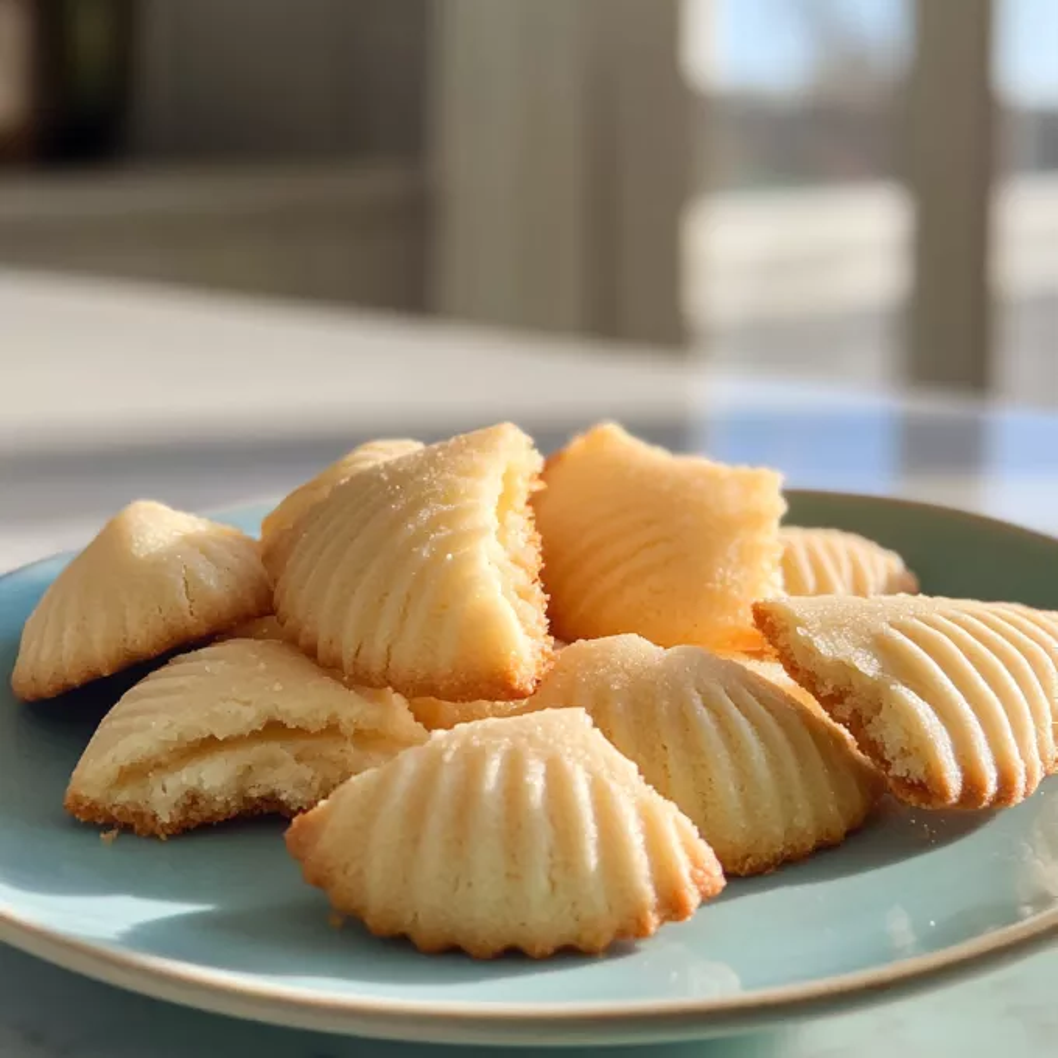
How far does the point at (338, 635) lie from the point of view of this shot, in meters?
approximately 0.452 m

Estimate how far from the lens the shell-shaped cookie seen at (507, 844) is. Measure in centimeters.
approximately 38.9 cm

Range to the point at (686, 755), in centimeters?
approximately 42.5 cm

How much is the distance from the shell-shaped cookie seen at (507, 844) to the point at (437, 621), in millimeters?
approximately 60 mm

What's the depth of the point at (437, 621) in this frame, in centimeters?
approximately 43.9 cm

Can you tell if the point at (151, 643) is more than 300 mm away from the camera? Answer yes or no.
yes

